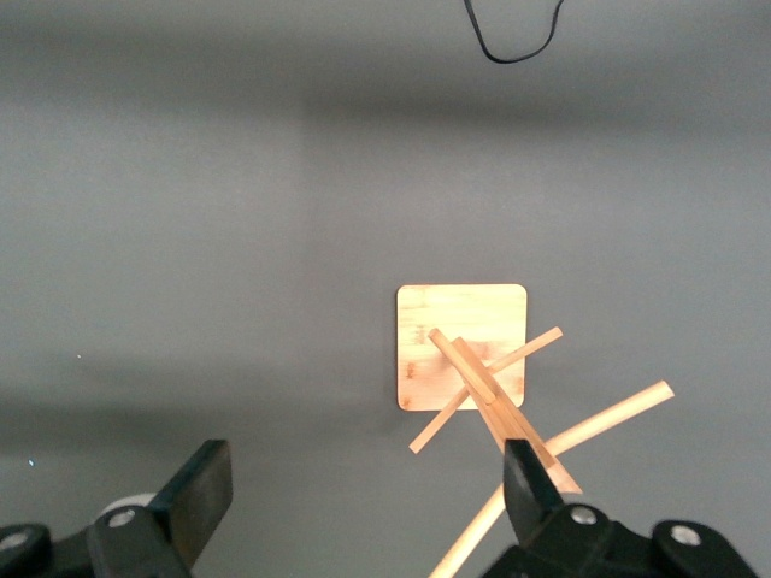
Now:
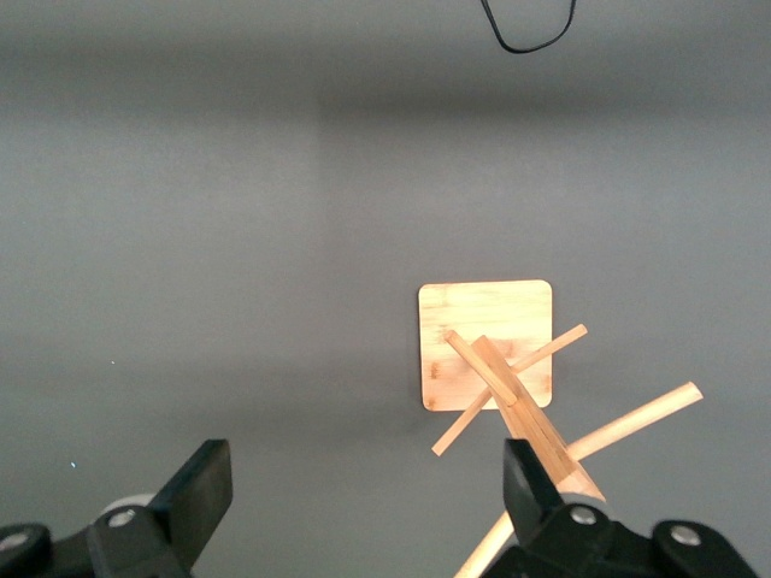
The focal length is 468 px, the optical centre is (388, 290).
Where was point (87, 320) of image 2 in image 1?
[54, 312]
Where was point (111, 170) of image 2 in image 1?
[85, 157]
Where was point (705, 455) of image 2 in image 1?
[665, 456]
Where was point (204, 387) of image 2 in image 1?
[176, 383]
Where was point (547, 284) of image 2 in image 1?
[522, 289]
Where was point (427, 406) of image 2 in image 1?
[402, 406]
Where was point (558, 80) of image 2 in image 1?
[538, 91]
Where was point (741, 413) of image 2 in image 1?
[699, 416]
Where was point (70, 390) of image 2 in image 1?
[32, 385]
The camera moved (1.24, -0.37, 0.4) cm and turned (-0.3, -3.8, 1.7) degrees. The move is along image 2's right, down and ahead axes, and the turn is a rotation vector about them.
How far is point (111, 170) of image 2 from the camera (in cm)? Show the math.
In image 1: (85, 157)
Lens distortion: small
Without the rotation = (85, 157) rotated by (0.3, 3.8, -1.7) degrees = (123, 168)
Parallax in x = 123 - 111 = 12 px
Pixels from centre = 123 - 388 = -265 px
Depth = (focal length · move right - pixels from centre · move ahead) / parallax = (468 · 1.24 - (-265) · 0.4) / 12 = (580.32 - (-106)) / 12 = 686.32 / 12 = 57.2 cm
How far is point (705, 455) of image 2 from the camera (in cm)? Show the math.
In image 1: (665, 456)
Lens distortion: small
Without the rotation = (665, 456) rotated by (0.3, 3.8, -1.7) degrees = (713, 451)
Parallax in x = 713 - 705 = 8 px, too small to triangulate
Estimated depth ≈ 59.1 cm
